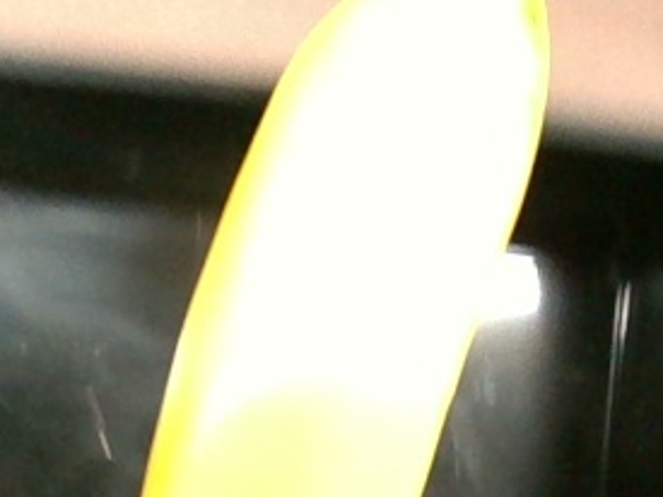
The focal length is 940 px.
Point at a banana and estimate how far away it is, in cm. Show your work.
Location: (379, 191)
Endpoints: (169, 379), (438, 438)
Apparent size = √((438 − 169)² + (438 − 379)²) = 275 px
True size ≈ 3.2 cm
Depth = focal length × true size ÷ apparent size = 940 × 3.2 ÷ 275 = 10.9 cm
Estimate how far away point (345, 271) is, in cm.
10.3
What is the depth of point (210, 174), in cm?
23.7
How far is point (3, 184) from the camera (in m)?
0.26
